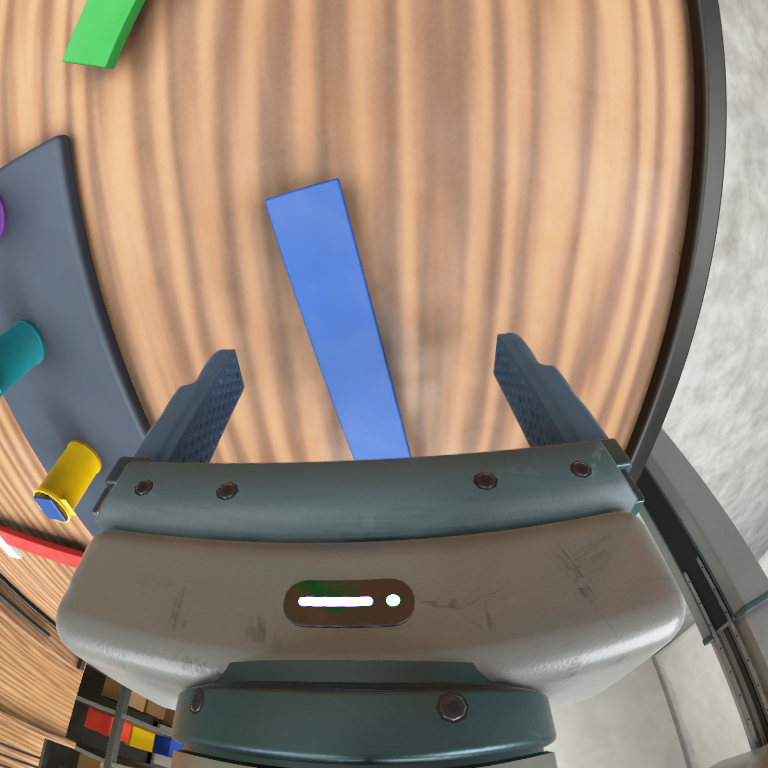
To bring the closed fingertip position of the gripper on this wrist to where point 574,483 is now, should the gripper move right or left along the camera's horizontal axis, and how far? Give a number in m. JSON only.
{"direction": "right", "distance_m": 0.045}

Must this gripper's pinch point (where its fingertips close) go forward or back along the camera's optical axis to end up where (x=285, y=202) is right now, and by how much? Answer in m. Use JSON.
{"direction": "back", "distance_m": 0.028}

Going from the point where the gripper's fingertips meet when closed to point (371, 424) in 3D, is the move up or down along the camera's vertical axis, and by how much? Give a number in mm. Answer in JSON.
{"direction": "down", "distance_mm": 30}

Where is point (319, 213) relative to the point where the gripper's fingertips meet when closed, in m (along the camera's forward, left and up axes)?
(-0.025, 0.017, 0.056)

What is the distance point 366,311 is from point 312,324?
0.024 metres

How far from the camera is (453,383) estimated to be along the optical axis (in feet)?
0.674

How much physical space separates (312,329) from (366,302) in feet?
0.086

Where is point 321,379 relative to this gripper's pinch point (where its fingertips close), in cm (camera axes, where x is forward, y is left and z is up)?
(3.8, 2.5, -0.8)

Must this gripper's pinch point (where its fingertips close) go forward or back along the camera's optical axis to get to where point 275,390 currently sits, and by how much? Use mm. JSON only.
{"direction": "forward", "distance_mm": 40}

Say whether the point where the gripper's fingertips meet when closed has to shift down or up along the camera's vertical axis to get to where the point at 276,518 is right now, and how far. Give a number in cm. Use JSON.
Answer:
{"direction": "down", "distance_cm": 3.4}

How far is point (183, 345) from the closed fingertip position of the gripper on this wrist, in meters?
0.102

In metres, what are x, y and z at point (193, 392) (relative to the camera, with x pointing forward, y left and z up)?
(0.127, 0.068, -0.003)

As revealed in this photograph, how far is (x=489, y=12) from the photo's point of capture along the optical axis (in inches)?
4.21

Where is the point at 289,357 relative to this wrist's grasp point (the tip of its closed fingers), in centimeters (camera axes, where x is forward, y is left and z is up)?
(3.0, 4.0, 0.4)

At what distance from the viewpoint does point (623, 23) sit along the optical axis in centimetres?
10.1

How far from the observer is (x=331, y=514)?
0.216 ft

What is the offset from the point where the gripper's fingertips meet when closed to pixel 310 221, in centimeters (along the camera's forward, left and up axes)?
(-2.4, 2.1, 5.3)

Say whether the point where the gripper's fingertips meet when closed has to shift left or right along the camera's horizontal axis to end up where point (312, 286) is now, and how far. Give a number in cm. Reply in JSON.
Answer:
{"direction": "left", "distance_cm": 2.2}

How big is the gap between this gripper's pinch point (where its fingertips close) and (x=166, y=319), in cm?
10.9

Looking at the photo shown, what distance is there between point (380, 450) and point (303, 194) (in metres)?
0.130
